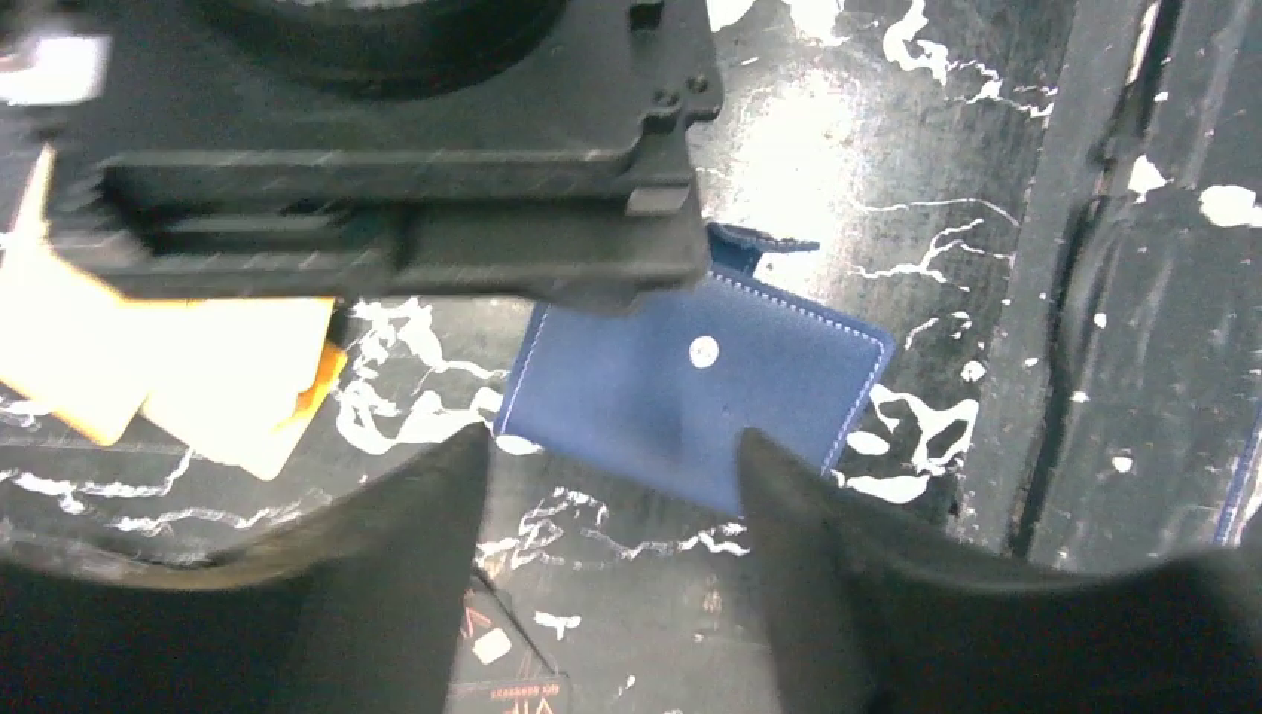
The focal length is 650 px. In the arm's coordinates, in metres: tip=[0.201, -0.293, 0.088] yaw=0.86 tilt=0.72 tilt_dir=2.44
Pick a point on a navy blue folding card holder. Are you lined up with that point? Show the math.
Navy blue folding card holder: at (637, 394)
Going straight down, the gripper lands at: (611, 398)
Error right in the image ≈ 0.008 m
Error up in the image ≈ 0.002 m
Image right, in the arm's axes = (cos(yaw), sin(yaw)) = (cos(0.86), sin(0.86)) = (0.652, 0.758)
Image up, in the arm's axes = (-sin(yaw), cos(yaw)) = (-0.758, 0.652)
Move = error right × image right + error up × image up = 0.008 × (0.652, 0.758) + 0.002 × (-0.758, 0.652) = (0.004, 0.007) m
New position = tip + move = (0.201, -0.293) + (0.004, 0.007) = (0.205, -0.286) m
Distance to move = √(0.004² + 0.007²) = 0.008 m
Lined up (within 0.02 m)? 0.008 < 0.02, so yes
